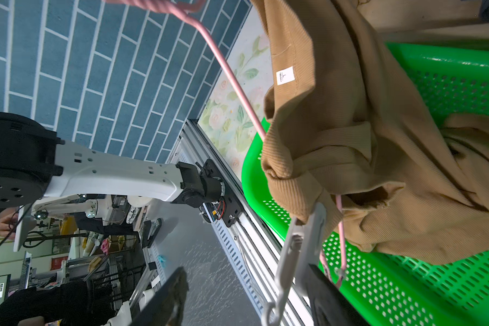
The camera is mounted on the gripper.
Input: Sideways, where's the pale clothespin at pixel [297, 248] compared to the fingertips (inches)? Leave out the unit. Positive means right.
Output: +1.2
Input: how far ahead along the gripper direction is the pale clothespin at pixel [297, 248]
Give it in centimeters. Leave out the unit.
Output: 1.3
